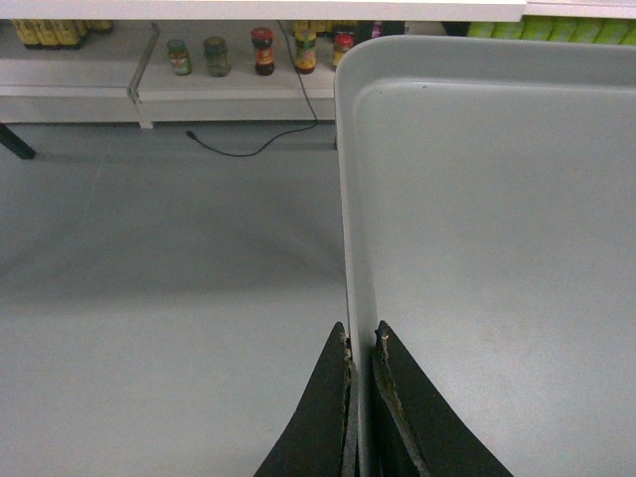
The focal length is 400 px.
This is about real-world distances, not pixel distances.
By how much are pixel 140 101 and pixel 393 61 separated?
54.42 inches

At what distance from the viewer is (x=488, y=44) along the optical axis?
0.539 ft

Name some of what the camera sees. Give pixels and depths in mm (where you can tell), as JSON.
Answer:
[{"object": "cable", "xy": [246, 155]}, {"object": "tray", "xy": [497, 247], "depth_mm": 125}]

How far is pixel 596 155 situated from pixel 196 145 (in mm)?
1379

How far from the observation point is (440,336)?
10.8cm

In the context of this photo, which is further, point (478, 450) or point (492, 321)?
point (492, 321)

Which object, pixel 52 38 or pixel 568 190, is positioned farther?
pixel 52 38

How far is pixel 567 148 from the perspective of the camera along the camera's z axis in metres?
0.152

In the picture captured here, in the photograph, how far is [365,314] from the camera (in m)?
0.108

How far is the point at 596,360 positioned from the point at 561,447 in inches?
1.04

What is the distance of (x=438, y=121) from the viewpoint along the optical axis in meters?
0.159

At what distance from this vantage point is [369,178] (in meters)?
0.145

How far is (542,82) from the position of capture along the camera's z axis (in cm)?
17.1

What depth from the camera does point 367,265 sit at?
0.403 feet

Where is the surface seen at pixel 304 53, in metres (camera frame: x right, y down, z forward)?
(-0.065, -0.632, 1.307)

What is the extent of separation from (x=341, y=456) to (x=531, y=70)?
0.568 ft

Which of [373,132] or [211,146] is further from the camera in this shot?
[211,146]

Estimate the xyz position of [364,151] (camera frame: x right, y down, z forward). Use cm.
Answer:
(1.5, -3.6, 15.2)
